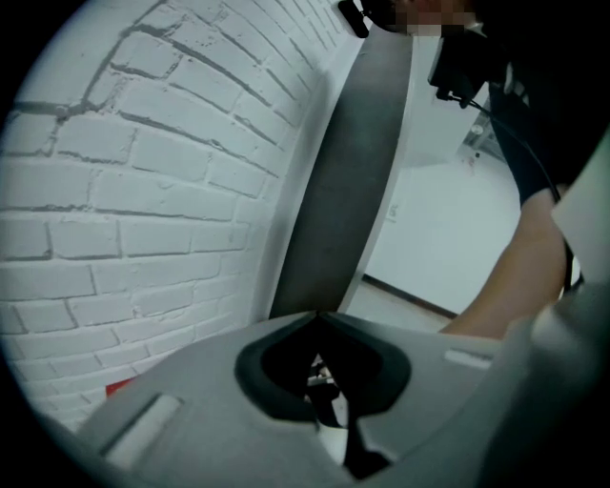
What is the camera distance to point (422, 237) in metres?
2.128

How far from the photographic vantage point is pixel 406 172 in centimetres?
226.6

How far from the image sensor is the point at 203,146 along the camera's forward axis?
174mm

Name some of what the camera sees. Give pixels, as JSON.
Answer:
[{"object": "brick wall", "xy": [143, 191]}]

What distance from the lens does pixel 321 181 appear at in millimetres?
361

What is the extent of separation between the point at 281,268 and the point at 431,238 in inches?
107.92

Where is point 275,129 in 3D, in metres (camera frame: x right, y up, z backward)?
(-0.071, 0.248, -0.266)

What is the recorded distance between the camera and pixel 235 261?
320 mm

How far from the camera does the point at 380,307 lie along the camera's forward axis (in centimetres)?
210.6

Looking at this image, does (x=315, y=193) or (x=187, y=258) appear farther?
(x=315, y=193)

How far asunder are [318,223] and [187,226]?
0.288 m

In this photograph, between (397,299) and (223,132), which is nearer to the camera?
(223,132)

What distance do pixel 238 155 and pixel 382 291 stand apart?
9.281 ft

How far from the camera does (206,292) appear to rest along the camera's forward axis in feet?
0.901

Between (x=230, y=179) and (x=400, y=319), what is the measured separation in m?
2.725

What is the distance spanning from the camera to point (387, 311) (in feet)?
6.705

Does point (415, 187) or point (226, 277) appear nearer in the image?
point (226, 277)

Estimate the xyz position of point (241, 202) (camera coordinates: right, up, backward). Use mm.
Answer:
(-139, 82, -280)
